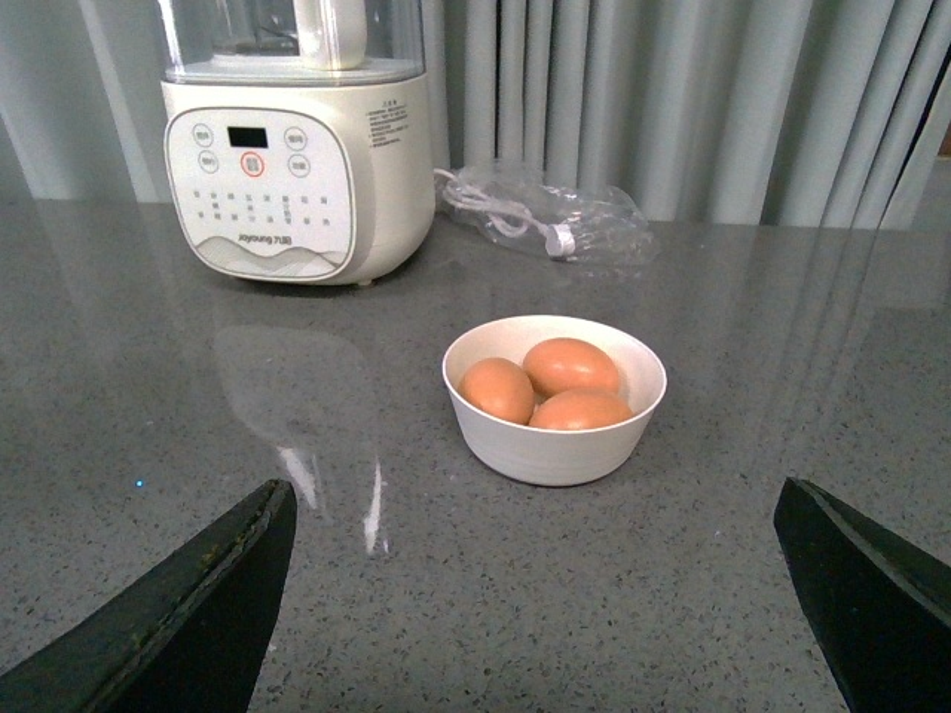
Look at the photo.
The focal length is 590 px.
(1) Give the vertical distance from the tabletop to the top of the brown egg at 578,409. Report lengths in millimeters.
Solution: 44 millimetres
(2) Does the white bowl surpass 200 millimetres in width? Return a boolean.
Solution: false
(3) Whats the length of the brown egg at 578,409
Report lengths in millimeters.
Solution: 46 millimetres
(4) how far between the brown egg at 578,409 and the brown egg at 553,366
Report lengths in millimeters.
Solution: 52 millimetres
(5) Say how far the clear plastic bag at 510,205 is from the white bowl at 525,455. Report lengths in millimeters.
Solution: 408 millimetres
